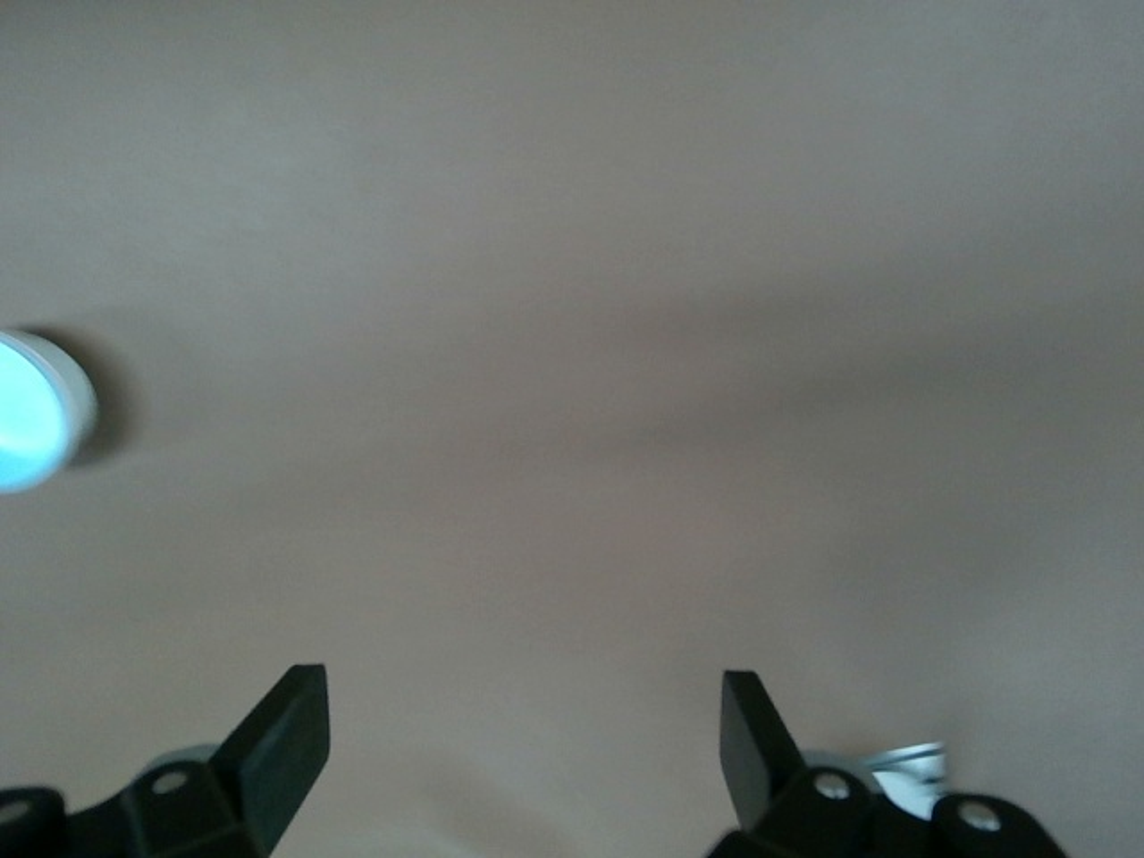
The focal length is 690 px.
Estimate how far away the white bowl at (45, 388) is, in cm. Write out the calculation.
Actual span ≈ 10.7 cm
Edges: (48, 342), (48, 478)
Apparent span = 478 − 342 = 136 px
Depth = focal length × actual span ÷ apparent span = 690 × 10.7 ÷ 136 = 54.3 cm
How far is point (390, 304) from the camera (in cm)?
55.7
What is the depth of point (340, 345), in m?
0.565
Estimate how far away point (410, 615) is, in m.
0.644
